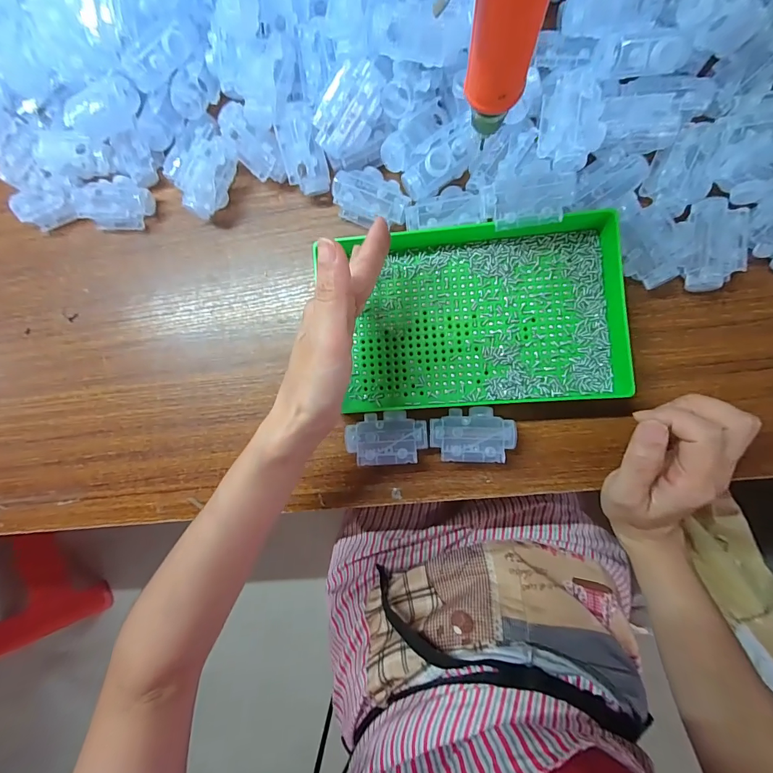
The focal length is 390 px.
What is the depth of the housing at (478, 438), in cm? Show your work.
Opposite edges: (429, 435), (517, 435)
Physical size ≈ 7.4 cm
Size in pixels = 517 − 429 = 88 px
Depth = focal length × physical size ÷ size in pixels = 390 × 7.4 ÷ 88 = 32.8 cm
